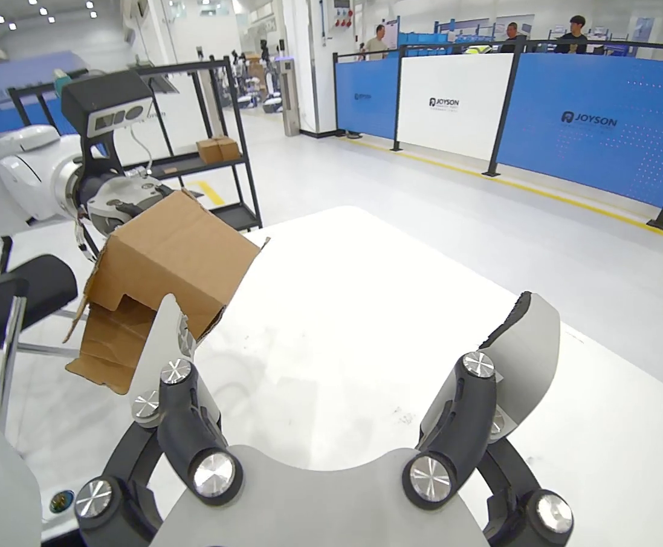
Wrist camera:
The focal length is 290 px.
The black shelf rack at (238, 217) is at a depth of 1.66m.
distance from the black shelf rack at (238, 217) to the point at (616, 332) is roughly 1.95m
The camera is separated from the point at (405, 74) by 3.24m.
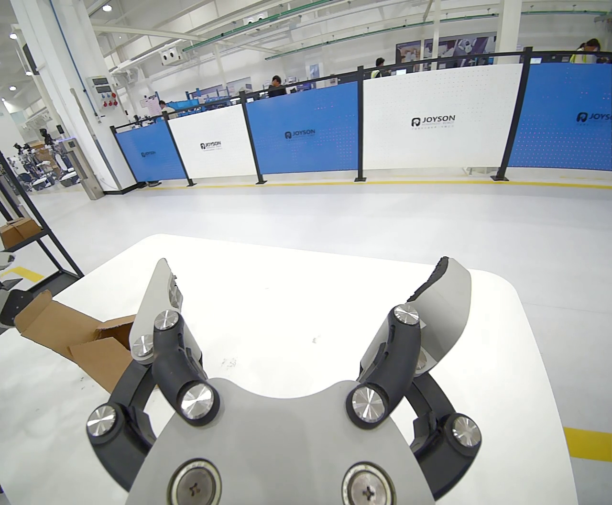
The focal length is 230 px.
The point at (412, 29) is at a depth of 3.18m.
distance from the point at (412, 29) to the point at (202, 235) is roughly 4.43m
The camera is separated from the point at (521, 405) by 0.23m.
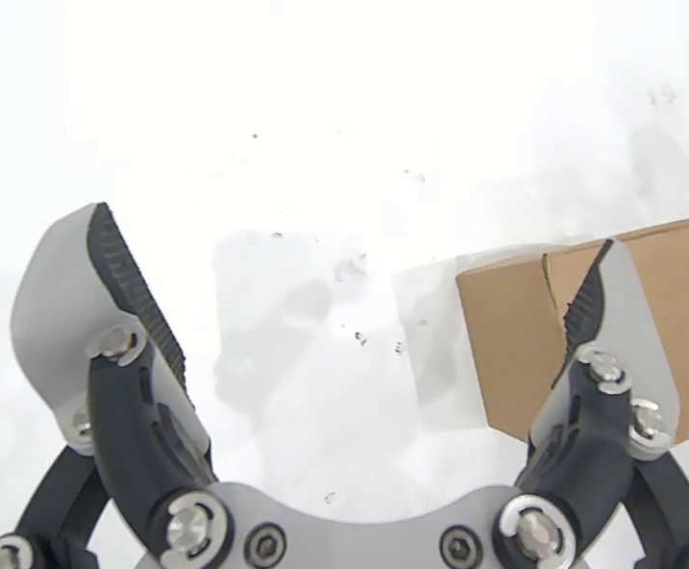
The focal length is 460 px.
The carton at (511, 331) is at a depth of 0.20m.
distance from the point at (55, 566) to the carton at (511, 331) is roughly 0.17m
The camera is separated from the point at (357, 244) by 0.24m.
